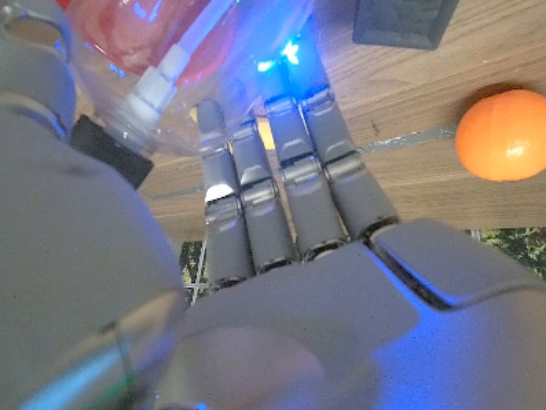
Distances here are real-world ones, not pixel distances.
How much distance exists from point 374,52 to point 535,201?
322 mm

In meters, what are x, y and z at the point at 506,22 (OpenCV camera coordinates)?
(0.174, -0.125, 0.230)

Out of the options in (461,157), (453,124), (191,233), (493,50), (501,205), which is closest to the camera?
(493,50)

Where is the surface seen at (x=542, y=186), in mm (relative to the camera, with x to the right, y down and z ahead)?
(333, -21, 389)

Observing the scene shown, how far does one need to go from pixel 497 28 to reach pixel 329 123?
0.209 metres

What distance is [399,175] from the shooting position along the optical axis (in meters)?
0.429

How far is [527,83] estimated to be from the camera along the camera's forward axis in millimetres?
271

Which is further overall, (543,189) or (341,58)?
(543,189)

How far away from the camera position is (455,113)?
31.5 cm

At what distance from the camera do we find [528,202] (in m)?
0.426

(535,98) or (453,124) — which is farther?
(453,124)

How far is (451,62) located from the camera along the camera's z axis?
0.267 metres

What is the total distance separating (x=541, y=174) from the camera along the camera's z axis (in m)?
0.369

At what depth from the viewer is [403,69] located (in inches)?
11.12

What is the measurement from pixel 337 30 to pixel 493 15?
0.369 feet

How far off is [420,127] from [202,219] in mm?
553

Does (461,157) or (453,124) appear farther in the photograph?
(453,124)

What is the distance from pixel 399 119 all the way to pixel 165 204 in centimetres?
56.6

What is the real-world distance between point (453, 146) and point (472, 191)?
0.354 ft

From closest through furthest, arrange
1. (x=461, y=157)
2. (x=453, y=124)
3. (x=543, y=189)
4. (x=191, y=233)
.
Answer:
(x=461, y=157) → (x=453, y=124) → (x=543, y=189) → (x=191, y=233)

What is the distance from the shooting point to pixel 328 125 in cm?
12.1

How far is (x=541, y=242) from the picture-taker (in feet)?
1.535

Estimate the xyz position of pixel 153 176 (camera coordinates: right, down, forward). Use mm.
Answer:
(-240, -52, 607)
